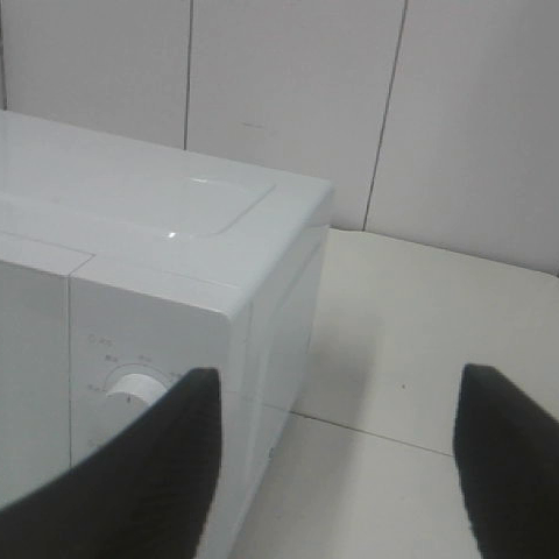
**Question:** Is the microwave @ (131, 262) leftwards compared to the claw?
**Answer:** yep

**Question:** Guess how far the microwave @ (131, 262) is from the lens. I need it in millimetres.
**Answer:** 337 mm

